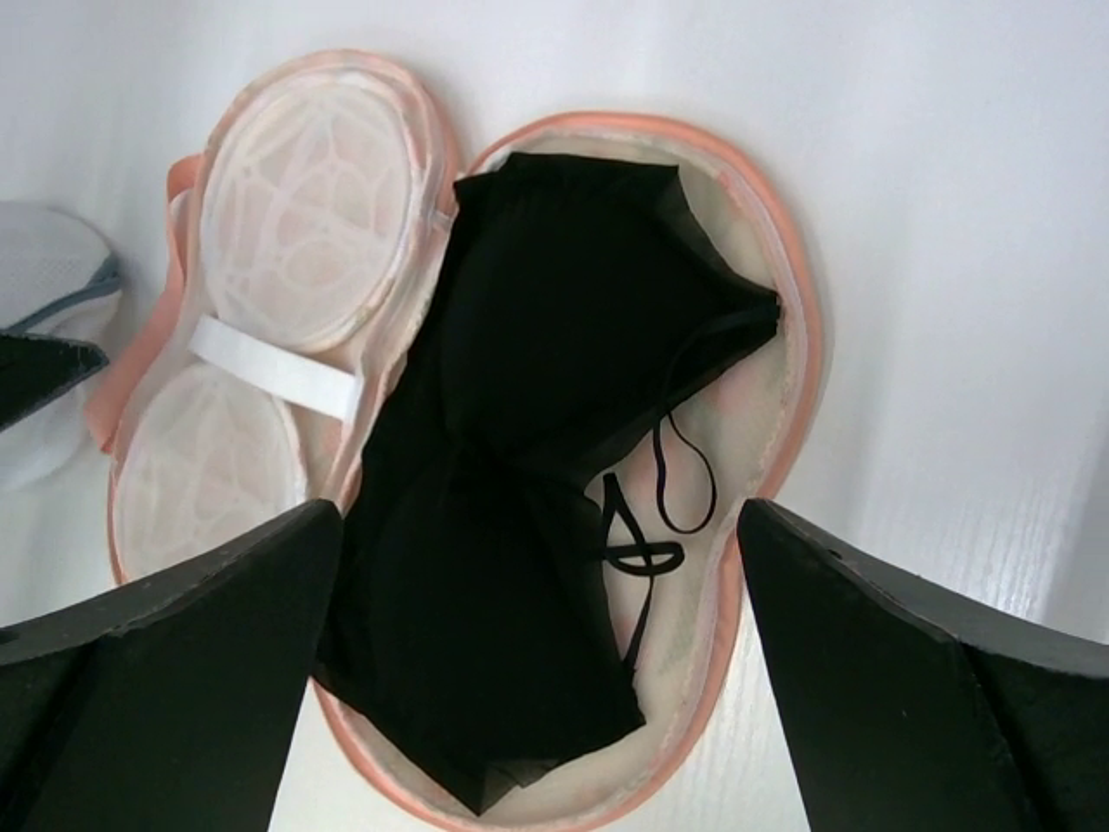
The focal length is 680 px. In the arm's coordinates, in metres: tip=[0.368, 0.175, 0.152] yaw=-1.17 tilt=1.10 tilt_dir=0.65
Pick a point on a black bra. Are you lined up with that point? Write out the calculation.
Black bra: at (586, 311)
Going straight down, the gripper lands at: (684, 525)
Offset right in the image: about -0.034 m
Offset up in the image: about 0.086 m
Image right, in the arm's axes = (cos(yaw), sin(yaw)) = (cos(-1.17), sin(-1.17)) = (0.390, -0.921)
Image up, in the arm's axes = (-sin(yaw), cos(yaw)) = (0.921, 0.390)
Move = offset right * image right + offset up * image up = -0.034 * (0.390, -0.921) + 0.086 * (0.921, 0.390) = (0.066, 0.065) m
New position = tip + move = (0.368, 0.175) + (0.066, 0.065) = (0.434, 0.240) m
Distance to move = sqrt(0.066^2 + 0.065^2) = 0.093 m
Lined up (within 0.02 m)? 0.093 >= 0.02, so no
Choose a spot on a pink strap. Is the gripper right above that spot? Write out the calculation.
Pink strap: at (106, 406)
Going straight down, the gripper lands at: (684, 525)
Offset right in the image: about -0.352 m
Offset up in the image: about 0.071 m
Image right, in the arm's axes = (cos(yaw), sin(yaw)) = (cos(-1.17), sin(-1.17)) = (0.390, -0.921)
Image up, in the arm's axes = (-sin(yaw), cos(yaw)) = (0.921, 0.390)
Move = offset right * image right + offset up * image up = -0.352 * (0.390, -0.921) + 0.071 * (0.921, 0.390) = (-0.072, 0.352) m
New position = tip + move = (0.368, 0.175) + (-0.072, 0.352) = (0.296, 0.527) m
Distance to move = sqrt((-0.072)^2 + 0.352^2) = 0.359 m
Lined up (within 0.02 m)? 0.359 >= 0.02, so no
